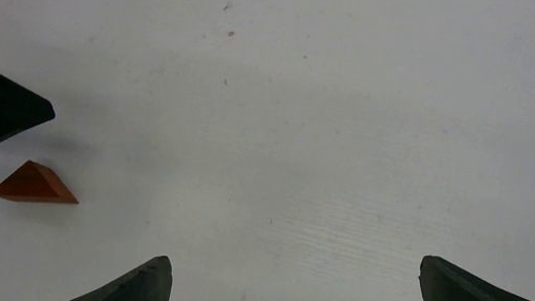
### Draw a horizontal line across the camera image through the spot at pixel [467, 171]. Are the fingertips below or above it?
below

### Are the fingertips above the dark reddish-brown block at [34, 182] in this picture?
no

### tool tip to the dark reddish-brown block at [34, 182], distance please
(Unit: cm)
27.7

